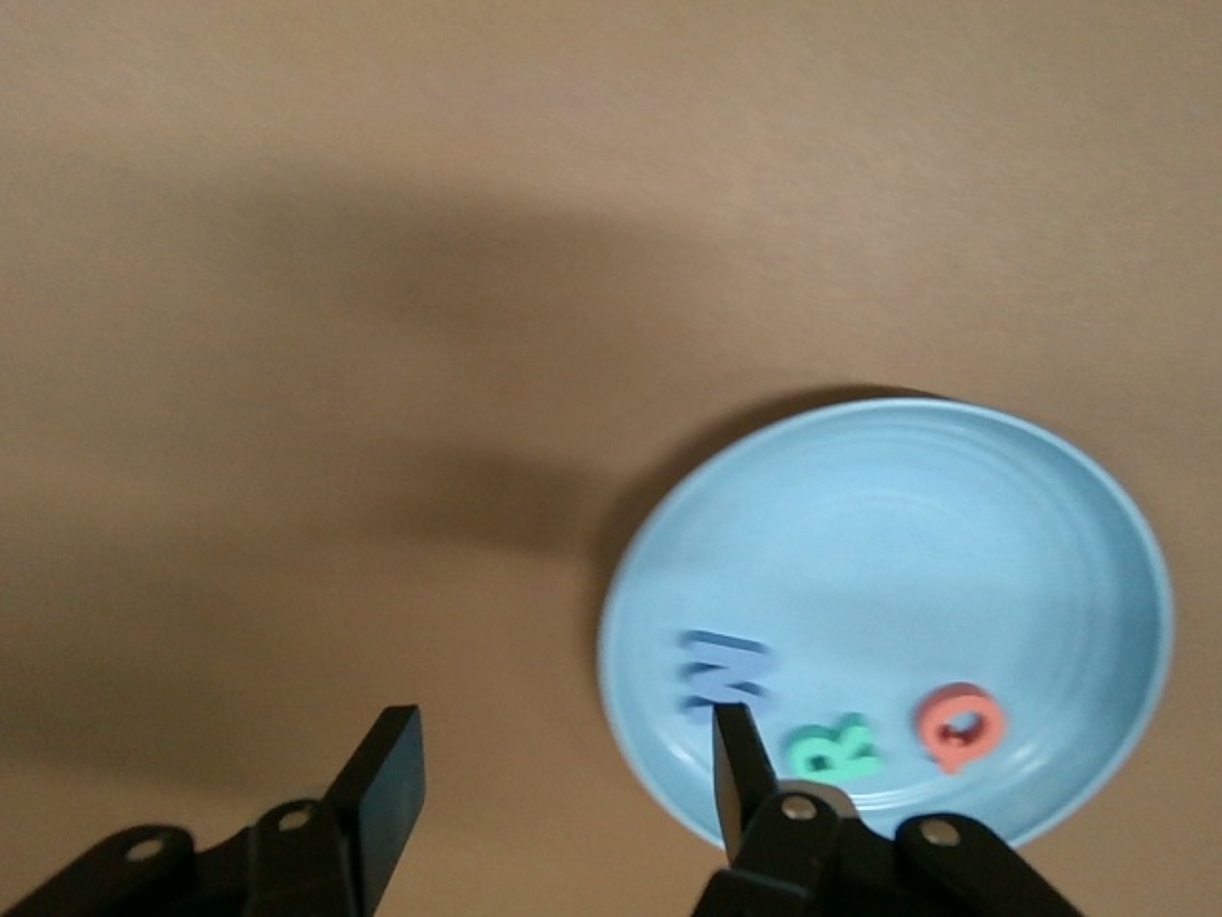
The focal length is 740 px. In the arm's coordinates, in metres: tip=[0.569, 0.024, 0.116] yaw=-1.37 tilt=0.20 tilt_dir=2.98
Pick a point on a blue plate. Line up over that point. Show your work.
Blue plate: at (871, 554)
Where the gripper would land: (604, 528)
Offset right in the picture ≈ 0.098 m
Offset up in the picture ≈ -0.008 m
Picture right, in the arm's axes = (cos(yaw), sin(yaw)) = (cos(-1.37), sin(-1.37)) = (0.199, -0.980)
Picture up, in the arm's axes = (-sin(yaw), cos(yaw)) = (0.980, 0.199)
Move = offset right × picture right + offset up × picture up = 0.098 × (0.199, -0.980) + (-0.008) × (0.980, 0.199) = (0.012, -0.098) m
Goal = tip + move = (0.569, 0.024) + (0.012, -0.098) = (0.581, -0.074) m
Distance to move = √(0.012² + (-0.098)²) = 0.099 m
Lined up before the move (within 0.02 m)? 0.099 ≥ 0.02, so no
